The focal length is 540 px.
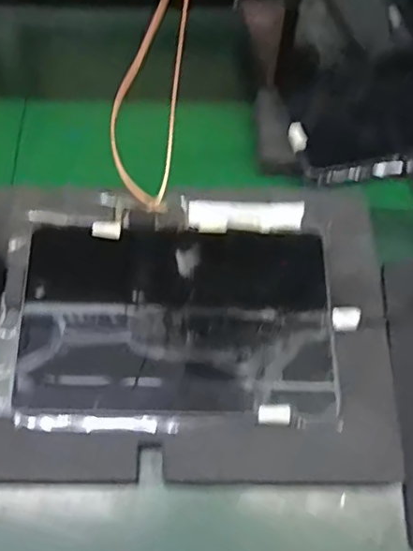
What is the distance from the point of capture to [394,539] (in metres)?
0.41

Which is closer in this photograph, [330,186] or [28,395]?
[28,395]

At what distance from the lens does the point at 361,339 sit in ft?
1.45

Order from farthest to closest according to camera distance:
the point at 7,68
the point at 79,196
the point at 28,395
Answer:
the point at 7,68
the point at 79,196
the point at 28,395

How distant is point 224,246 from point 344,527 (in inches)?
17.91

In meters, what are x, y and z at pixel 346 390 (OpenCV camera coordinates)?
(0.110, 0.091, 0.424)

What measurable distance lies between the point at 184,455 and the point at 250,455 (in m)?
0.05

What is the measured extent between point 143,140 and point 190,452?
0.30m

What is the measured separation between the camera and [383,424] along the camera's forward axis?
41.5 centimetres

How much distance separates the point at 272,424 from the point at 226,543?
0.10m

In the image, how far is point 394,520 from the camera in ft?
1.36

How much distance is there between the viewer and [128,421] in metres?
0.41

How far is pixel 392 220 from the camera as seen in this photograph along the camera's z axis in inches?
20.33

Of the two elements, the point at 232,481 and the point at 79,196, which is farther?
the point at 79,196

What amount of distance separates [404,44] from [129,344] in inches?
18.01

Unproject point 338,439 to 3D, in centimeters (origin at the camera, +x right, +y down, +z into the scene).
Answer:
(10.2, 12.7, 41.5)

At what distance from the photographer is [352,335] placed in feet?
1.46

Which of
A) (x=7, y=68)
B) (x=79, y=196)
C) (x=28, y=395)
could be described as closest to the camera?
(x=28, y=395)

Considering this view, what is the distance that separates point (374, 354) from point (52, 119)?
38.9 cm

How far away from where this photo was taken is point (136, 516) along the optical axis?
0.40 m

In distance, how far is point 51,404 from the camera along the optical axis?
1.329 ft

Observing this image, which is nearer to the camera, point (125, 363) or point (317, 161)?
point (125, 363)

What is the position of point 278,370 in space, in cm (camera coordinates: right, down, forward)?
(5.7, 7.6, 42.7)
